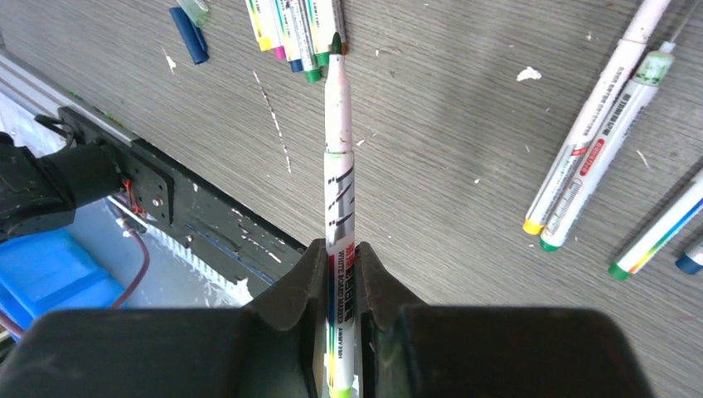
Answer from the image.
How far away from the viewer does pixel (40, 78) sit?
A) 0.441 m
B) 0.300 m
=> A) 0.441 m
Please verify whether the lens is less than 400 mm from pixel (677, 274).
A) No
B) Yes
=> B) Yes
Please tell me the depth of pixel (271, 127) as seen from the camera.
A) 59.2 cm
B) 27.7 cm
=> B) 27.7 cm
